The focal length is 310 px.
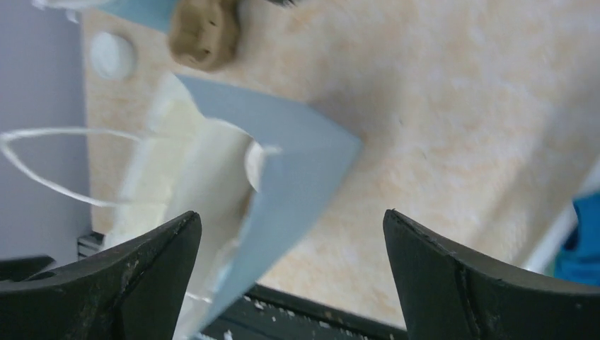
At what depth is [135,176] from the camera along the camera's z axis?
0.29 meters

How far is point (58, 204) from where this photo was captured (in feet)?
2.47

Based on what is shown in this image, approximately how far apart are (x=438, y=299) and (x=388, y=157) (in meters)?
0.36

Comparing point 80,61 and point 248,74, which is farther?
point 80,61

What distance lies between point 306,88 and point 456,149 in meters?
0.23

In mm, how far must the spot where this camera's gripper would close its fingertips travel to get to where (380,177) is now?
319

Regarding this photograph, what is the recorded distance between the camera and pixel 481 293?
71mm

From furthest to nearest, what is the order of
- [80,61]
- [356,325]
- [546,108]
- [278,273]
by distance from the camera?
[80,61] > [278,273] > [356,325] > [546,108]

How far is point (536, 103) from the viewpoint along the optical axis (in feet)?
1.17

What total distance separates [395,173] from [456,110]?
4.44 inches

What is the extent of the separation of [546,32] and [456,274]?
400 millimetres

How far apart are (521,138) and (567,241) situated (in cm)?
14.2

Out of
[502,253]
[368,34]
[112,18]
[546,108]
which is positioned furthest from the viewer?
[112,18]

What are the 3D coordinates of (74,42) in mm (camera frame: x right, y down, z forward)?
(-555, -320, 744)

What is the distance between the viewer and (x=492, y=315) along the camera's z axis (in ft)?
0.22

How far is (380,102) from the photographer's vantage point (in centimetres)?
43.2

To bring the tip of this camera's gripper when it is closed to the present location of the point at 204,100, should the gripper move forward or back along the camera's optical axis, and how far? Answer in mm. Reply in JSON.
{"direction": "forward", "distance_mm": 84}

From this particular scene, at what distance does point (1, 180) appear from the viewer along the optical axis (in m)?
0.65

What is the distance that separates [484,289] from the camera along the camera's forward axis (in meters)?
0.07

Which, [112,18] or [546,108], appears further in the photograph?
[112,18]

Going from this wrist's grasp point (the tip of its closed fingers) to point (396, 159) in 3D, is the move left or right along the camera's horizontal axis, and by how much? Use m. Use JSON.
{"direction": "right", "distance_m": 0.140}

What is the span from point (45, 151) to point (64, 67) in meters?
0.21

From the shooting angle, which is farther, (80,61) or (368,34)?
(80,61)

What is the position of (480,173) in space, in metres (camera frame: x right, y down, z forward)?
(0.231, 0.002, 0.388)

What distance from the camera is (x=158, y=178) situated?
0.30 metres

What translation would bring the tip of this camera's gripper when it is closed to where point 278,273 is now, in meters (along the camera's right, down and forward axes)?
(-0.035, 0.158, 0.391)

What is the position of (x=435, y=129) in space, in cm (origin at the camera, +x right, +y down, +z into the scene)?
(18.0, -5.6, 40.5)
